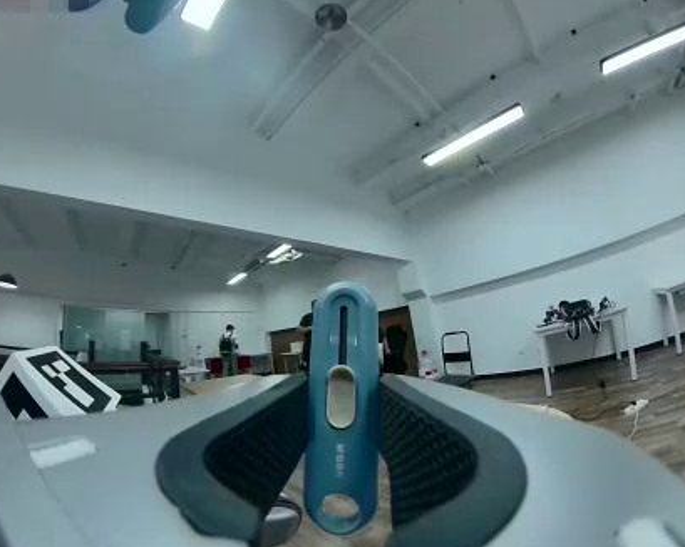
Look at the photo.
Q1. Distance of the blue knife @ (340, 403) relative to pixel (456, 255)?
A1. roughly 3.77 meters

Q2. How much further away from here is pixel (538, 184) than the blue knife @ (340, 403)?
A2. roughly 2.52 meters

Q3. Estimate the depth separation of pixel (484, 193) relative to pixel (245, 163).
A3. roughly 0.98 meters

Q4. From where this photo was taken, how far away is pixel (456, 255)?
A4. roughly 3.47 meters

Q5. Pixel (205, 199) or pixel (568, 194): which one is nearer the camera?
A5. pixel (205, 199)

Q6. What is the distance between the camera and pixel (168, 139)?
A6. roughly 1.70 meters

Q7. What's the distance between pixel (484, 193) and pixel (245, 163)?
A7. roughly 3.10 meters

